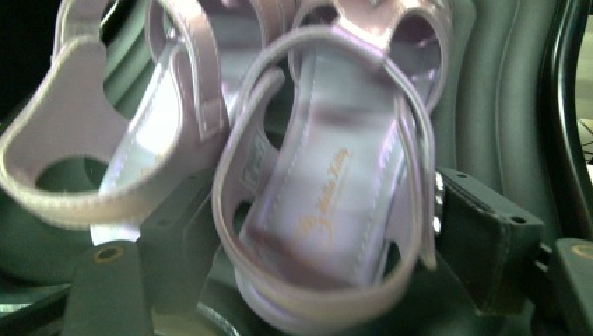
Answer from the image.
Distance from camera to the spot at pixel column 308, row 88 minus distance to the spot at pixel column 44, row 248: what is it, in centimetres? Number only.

-2.3

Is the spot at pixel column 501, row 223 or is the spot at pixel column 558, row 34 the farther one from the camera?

spot at pixel column 558, row 34

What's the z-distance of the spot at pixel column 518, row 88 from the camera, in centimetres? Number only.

14.5

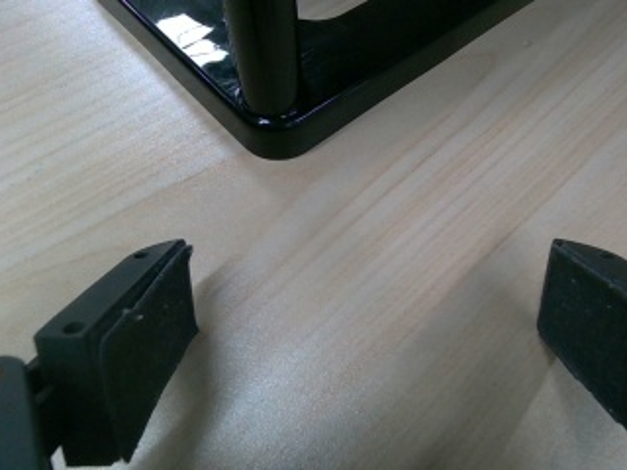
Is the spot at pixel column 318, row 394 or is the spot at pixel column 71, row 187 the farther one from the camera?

spot at pixel column 71, row 187

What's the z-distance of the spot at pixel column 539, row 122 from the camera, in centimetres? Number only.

13.0

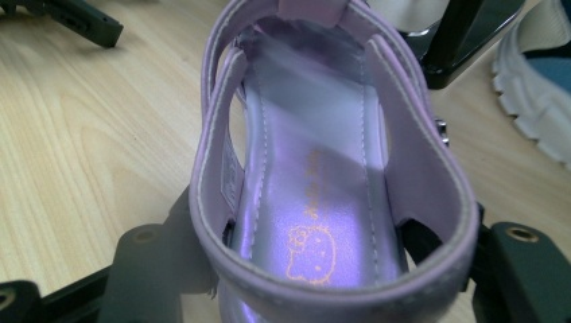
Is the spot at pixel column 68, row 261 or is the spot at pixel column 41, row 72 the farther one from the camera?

spot at pixel column 41, row 72

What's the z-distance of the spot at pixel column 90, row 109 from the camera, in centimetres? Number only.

18.2

